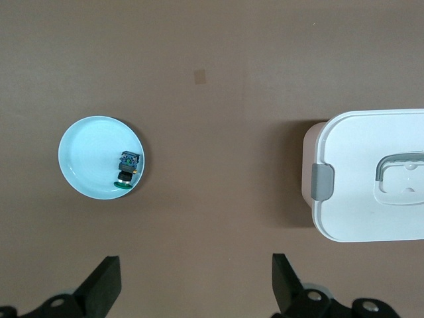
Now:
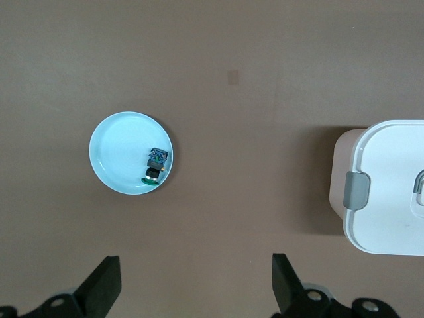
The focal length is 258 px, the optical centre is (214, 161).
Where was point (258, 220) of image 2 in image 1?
[233, 217]
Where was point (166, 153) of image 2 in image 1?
[137, 155]
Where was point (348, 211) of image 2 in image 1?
[316, 202]
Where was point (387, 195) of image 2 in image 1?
[351, 184]
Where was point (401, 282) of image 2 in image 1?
[375, 268]
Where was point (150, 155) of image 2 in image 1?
[120, 158]
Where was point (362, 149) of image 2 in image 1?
[324, 141]
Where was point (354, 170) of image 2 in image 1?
[318, 162]
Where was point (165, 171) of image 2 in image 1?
[138, 174]
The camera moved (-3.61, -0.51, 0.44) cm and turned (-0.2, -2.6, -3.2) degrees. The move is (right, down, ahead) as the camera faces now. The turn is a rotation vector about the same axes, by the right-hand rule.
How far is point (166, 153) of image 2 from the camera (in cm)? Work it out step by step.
Match in image 1: (137, 155)
Lens distortion: small
With the camera's turn undone = (137, 155) rotated by (0.2, 2.6, 3.2) degrees = (150, 150)
Disparity in x = 150 − 166 = -16 px
Pixels from centre = 150 − 214 = -64 px
Depth = (focal length × move right − pixels from centre × move ahead) ÷ disparity = (258 × (-3.61) − (-64) × 0.44) ÷ (-16) = (-931.38 − (-28.16)) ÷ (-16) = -903.22 ÷ (-16) = 56.5 cm
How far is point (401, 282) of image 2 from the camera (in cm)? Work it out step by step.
Match in image 1: (375, 268)
Lens distortion: small
With the camera's turn undone = (375, 268) rotated by (0.2, 2.6, 3.2) degrees = (385, 279)
Disparity in x = 385 − 401 = -16 px
Pixels from centre = 385 − 214 = 171 px
Depth = (focal length × move right − pixels from centre × move ahead) ÷ disparity = (258 × (-3.61) − 171 × 0.44) ÷ (-16) = (-931.38 − 75.24) ÷ (-16) = -1006.62 ÷ (-16) = 62.9 cm
